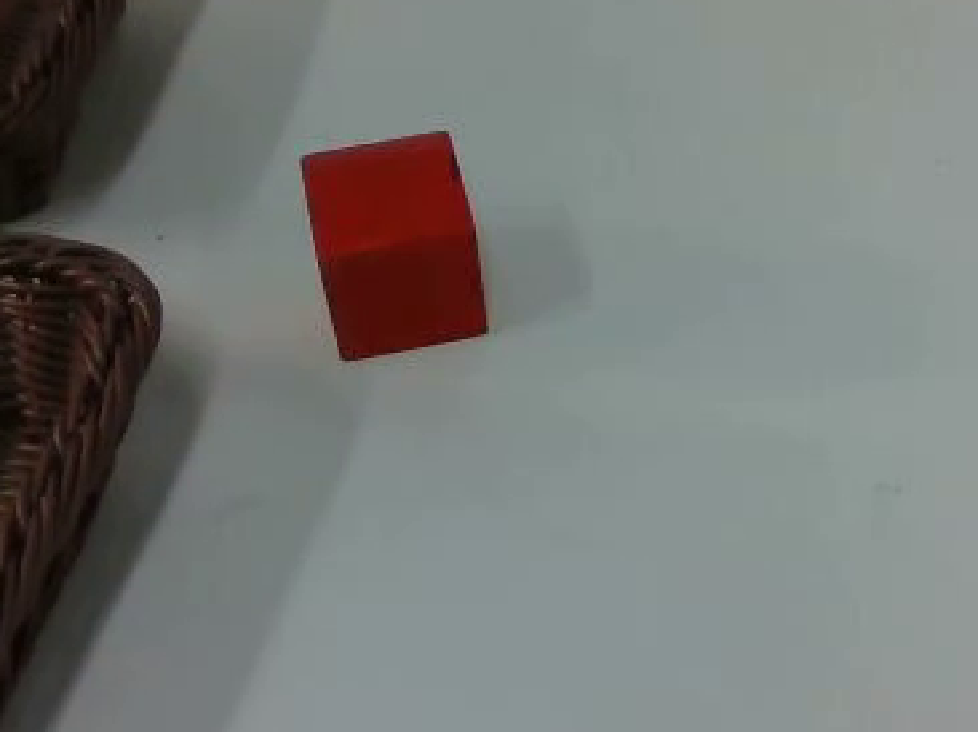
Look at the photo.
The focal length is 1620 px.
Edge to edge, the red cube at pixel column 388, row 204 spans 1.9 inches.
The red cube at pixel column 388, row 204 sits 19.9 inches from the camera.
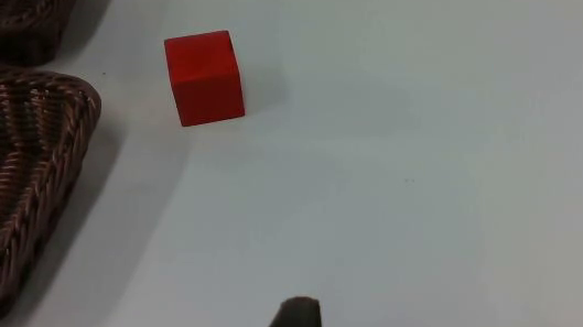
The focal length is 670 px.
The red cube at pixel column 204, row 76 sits 19.1 inches from the camera.
